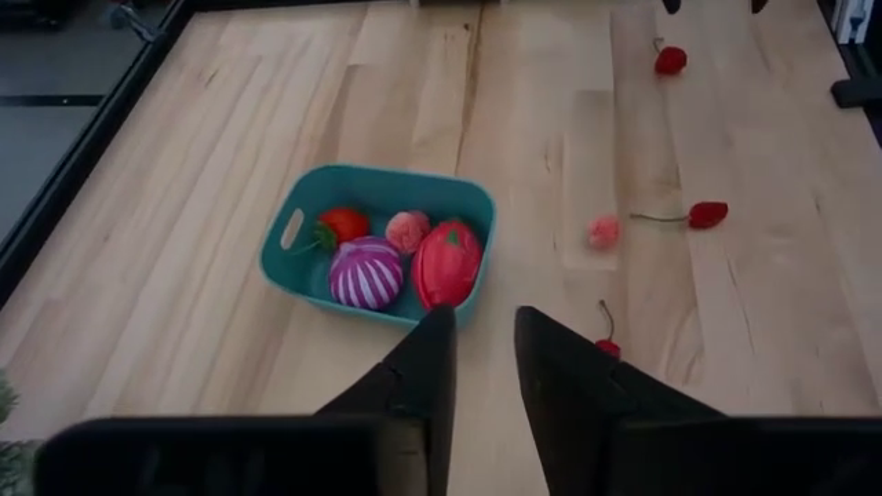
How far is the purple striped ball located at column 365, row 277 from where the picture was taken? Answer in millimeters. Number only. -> 308
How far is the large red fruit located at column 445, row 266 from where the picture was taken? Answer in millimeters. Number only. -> 298
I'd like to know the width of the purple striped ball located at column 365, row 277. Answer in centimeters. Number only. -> 5.2
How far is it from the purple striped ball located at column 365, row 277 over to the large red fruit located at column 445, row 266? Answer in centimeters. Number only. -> 5.6
